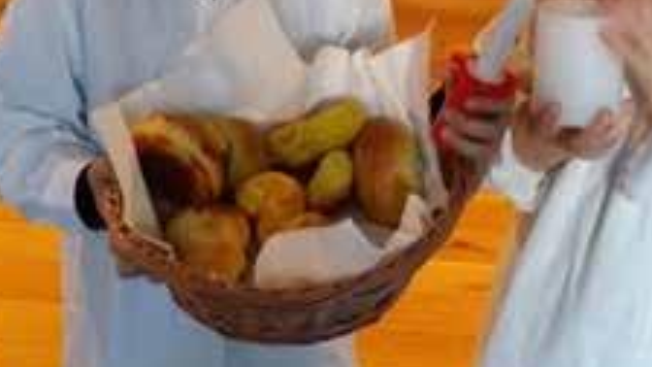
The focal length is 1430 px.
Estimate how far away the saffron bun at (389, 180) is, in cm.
119.4
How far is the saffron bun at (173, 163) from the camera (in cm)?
118.1
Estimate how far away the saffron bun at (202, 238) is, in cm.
115.6
